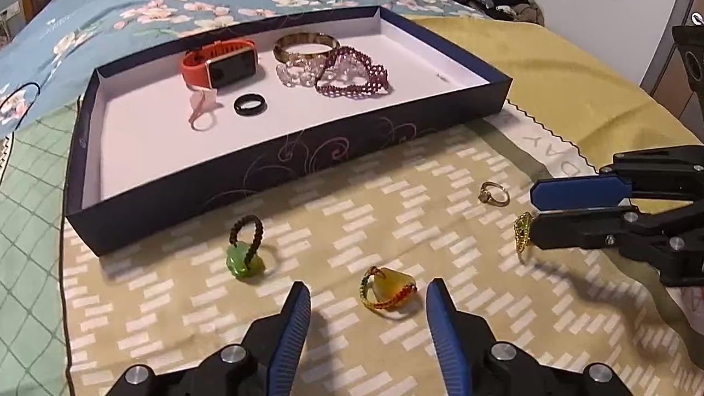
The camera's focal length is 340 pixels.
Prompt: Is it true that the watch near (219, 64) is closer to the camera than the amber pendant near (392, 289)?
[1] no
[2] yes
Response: 1

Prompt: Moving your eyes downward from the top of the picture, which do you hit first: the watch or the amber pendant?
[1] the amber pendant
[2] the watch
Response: 2

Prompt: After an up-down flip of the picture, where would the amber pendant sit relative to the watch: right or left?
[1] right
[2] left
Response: 1

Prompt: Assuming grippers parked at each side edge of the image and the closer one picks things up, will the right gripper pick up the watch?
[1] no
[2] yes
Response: 1

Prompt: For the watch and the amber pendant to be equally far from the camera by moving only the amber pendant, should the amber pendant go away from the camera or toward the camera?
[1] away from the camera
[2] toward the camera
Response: 1

